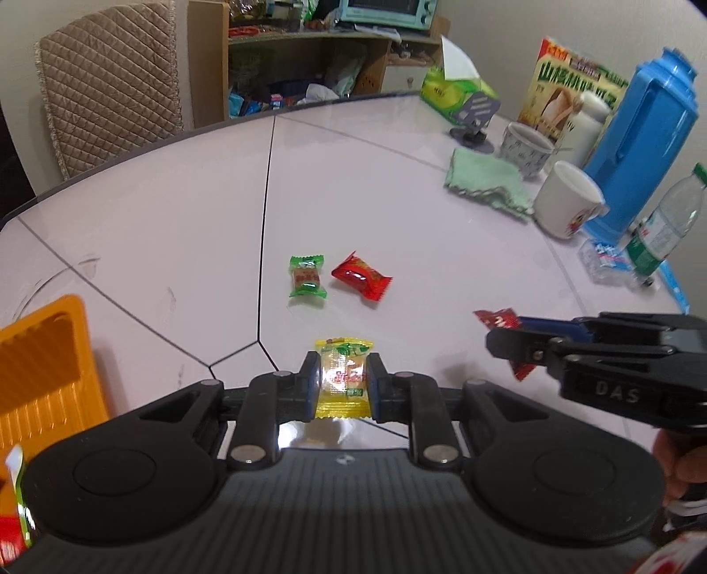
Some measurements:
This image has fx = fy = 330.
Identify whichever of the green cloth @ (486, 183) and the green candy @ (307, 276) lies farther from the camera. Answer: The green cloth
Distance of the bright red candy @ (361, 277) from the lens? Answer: 0.280 metres
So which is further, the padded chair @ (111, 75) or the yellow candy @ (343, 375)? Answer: The padded chair
